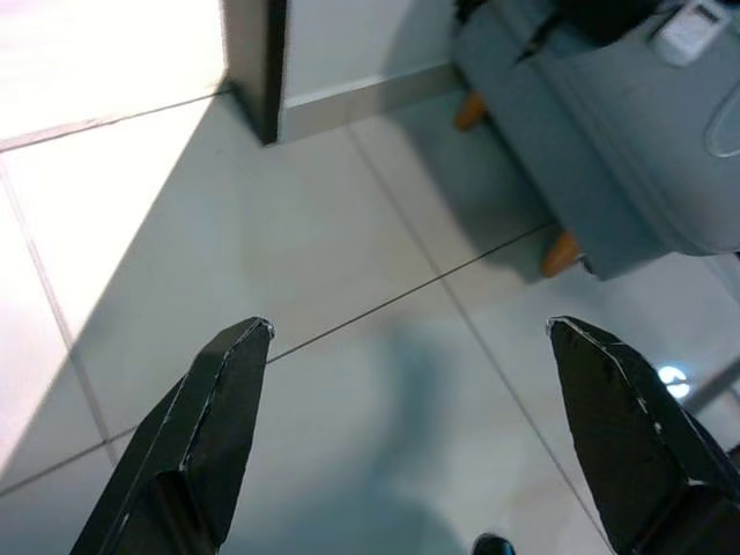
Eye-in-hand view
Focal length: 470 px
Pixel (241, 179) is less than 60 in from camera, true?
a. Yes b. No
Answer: a.
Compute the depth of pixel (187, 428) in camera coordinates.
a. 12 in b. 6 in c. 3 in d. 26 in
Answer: c.
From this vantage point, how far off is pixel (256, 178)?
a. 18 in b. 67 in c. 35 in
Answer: c.
